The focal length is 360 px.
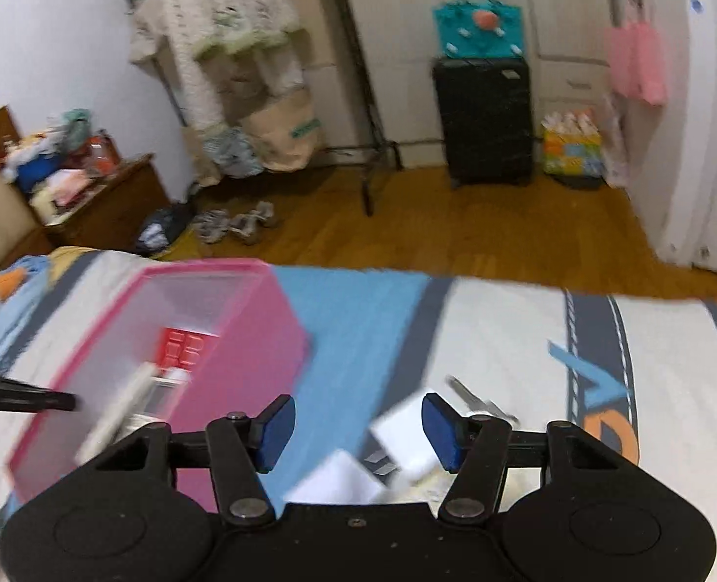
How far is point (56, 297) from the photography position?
663 mm

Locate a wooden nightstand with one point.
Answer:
(110, 206)

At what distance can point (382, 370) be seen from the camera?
0.32 m

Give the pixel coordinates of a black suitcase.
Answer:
[482, 123]

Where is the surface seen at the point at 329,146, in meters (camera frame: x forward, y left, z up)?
(1.682, 0.136, 0.703)

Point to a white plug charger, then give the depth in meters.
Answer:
[401, 444], 0.232 meters

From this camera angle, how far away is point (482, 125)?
1.21 meters

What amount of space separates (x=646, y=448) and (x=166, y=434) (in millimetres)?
297

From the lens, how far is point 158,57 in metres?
1.34

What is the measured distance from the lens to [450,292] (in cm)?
37.6

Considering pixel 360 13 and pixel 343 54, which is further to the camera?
pixel 343 54

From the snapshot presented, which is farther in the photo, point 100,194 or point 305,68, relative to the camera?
point 305,68

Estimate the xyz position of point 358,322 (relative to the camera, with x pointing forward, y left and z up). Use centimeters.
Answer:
(37.0, 0.0, -3.2)

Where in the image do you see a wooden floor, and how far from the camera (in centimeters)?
(458, 226), 122.0 centimeters

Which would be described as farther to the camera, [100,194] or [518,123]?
[518,123]

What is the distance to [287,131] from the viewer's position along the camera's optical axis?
1390 millimetres

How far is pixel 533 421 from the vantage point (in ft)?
0.79

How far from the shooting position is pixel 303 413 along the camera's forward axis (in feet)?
0.99

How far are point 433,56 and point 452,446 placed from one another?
1.52m

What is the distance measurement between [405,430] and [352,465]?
0.04 m

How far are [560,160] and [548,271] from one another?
63.6cm

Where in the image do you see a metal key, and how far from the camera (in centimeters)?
[477, 400], 27.0 centimeters

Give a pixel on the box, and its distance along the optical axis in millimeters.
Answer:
[267, 333], 283 millimeters
